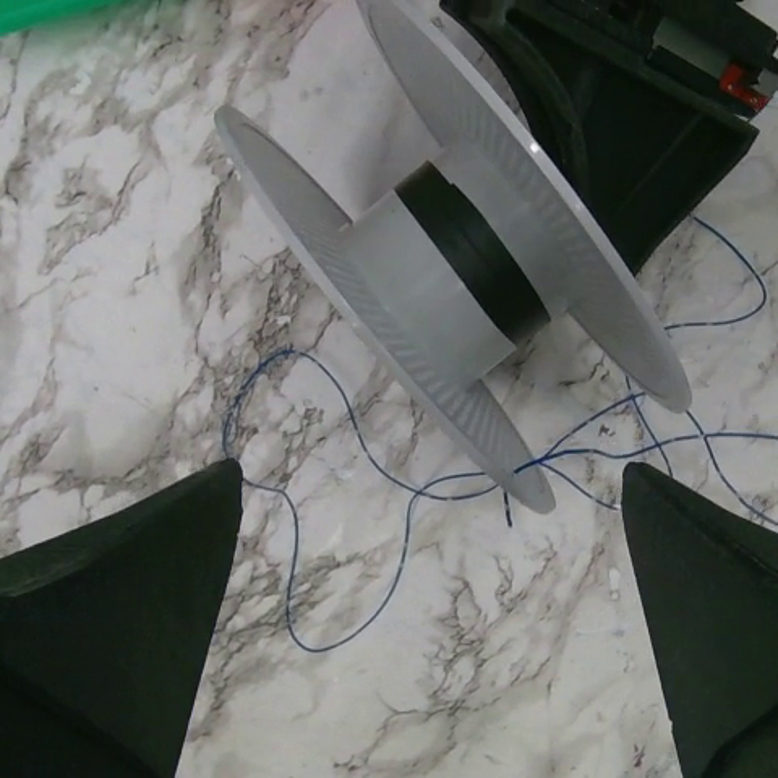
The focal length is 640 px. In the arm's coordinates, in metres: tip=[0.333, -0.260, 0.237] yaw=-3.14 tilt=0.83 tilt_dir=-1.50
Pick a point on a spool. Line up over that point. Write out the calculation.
Spool: at (483, 247)
Going straight down, the gripper lands at: (475, 413)
Gap right in the image ~ 0.011 m
Gap up in the image ~ 0.065 m
Image right, in the arm's axes = (cos(yaw), sin(yaw)) = (cos(-3.14), sin(-3.14)) = (-1.000, -0.002)
Image up, in the arm's axes = (-sin(yaw), cos(yaw)) = (0.002, -1.000)
Move = gap right * image right + gap up * image up = 0.011 * (-1.000, -0.002) + 0.065 * (0.002, -1.000) = (-0.011, -0.065) m
Goal = tip + move = (0.333, -0.260) + (-0.011, -0.065) = (0.322, -0.325) m
Length of the move = sqrt((-0.011)**2 + (-0.065)**2) = 0.066 m
Lined up before moving (within 0.02 m)? 0.066 >= 0.02, so no
